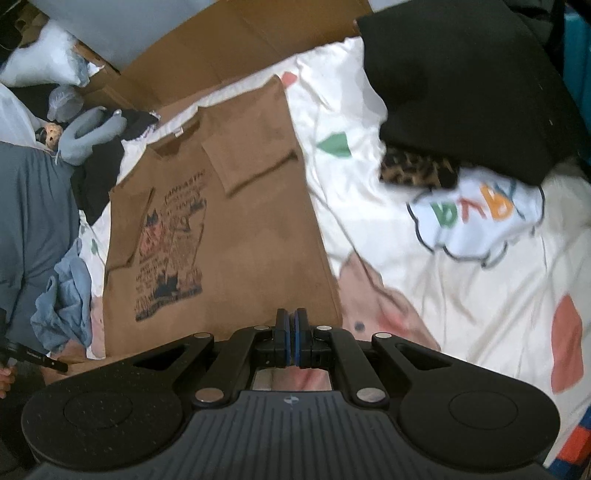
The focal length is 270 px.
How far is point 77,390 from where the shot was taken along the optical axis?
0.045 meters

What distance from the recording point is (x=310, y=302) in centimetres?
30.5

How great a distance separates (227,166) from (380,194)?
0.871 ft

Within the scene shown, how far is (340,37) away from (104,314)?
0.783 meters

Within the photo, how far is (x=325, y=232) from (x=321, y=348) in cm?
23.7

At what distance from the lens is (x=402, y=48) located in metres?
0.229

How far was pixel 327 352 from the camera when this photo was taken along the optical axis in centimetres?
9.1

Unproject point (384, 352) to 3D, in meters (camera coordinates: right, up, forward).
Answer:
(0.028, -0.031, 0.077)

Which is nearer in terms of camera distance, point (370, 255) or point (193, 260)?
point (370, 255)

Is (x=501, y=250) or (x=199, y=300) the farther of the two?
(x=199, y=300)

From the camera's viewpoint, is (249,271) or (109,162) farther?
(109,162)

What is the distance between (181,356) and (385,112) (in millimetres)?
372

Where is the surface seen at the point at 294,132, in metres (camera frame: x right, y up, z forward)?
(0.004, 0.183, 0.398)

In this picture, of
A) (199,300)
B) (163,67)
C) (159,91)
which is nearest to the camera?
(199,300)

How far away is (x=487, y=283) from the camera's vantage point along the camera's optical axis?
0.217 meters

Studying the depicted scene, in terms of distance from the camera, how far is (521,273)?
0.199m

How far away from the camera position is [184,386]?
0.202ft

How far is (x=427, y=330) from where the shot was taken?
231mm

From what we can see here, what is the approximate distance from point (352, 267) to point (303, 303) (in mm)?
70

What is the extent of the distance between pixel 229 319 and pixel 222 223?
146 millimetres

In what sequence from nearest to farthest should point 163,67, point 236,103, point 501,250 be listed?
1. point 501,250
2. point 236,103
3. point 163,67

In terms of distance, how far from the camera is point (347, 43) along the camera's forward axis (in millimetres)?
389

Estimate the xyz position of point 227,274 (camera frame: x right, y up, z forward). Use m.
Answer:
(-0.089, -0.033, 0.372)
